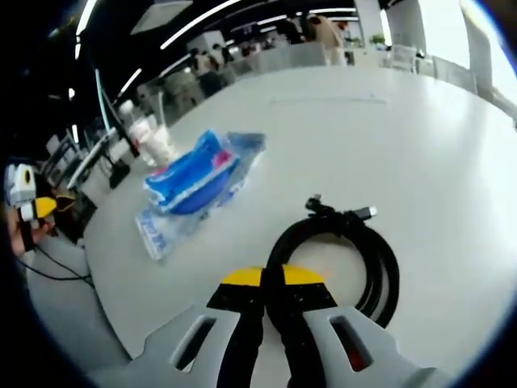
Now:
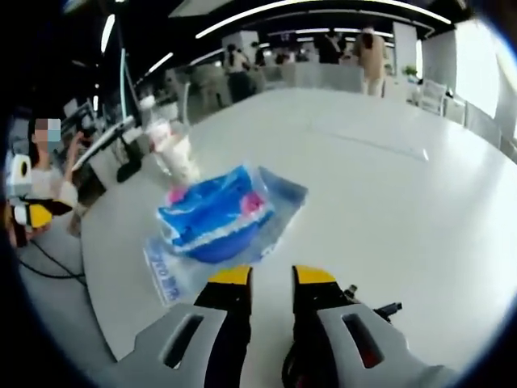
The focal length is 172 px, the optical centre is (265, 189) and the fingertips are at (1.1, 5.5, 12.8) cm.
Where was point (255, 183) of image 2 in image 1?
[223, 143]
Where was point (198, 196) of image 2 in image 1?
[177, 165]
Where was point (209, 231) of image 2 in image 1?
[188, 188]
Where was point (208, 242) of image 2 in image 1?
[187, 196]
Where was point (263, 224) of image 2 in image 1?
[232, 171]
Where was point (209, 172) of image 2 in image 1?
[187, 150]
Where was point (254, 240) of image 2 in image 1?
[226, 184]
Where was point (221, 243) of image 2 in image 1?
[198, 194]
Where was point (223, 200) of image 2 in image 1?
[197, 160]
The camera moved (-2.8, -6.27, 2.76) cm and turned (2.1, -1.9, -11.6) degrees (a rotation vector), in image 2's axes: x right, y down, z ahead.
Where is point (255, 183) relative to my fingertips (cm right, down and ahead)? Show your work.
Same point in image 1: (223, 143)
Lens distortion: too large to triangulate
Estimated depth ≈ 23.2 cm
Right of the camera = (x − centre x) × depth / focal length = (255 − 265) × 23.2 / 172 = -1.3 cm
Down from the camera = (y − centre y) × depth / focal length = (183 − 189) × 23.2 / 172 = -0.8 cm
From the fingertips = (right, down, depth) − fingertips = (-1.3, -0.8, 23.2) − (1.1, 5.5, 12.8) = (-2.4, -6.3, 10.4) cm
Between the fingers? no
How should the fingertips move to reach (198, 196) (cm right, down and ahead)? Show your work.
Same point in image 1: (177, 165)
Lens distortion: too large to triangulate
Estimated depth ≈ 21.1 cm
Right of the camera ≈ -8.8 cm
Down from the camera ≈ 0.9 cm
From the fingertips = (right, down, depth) − fingertips = (-8.8, 0.9, 21.1) − (1.1, 5.5, 12.8) = (-9.9, -4.6, 8.3) cm
Between the fingers? no
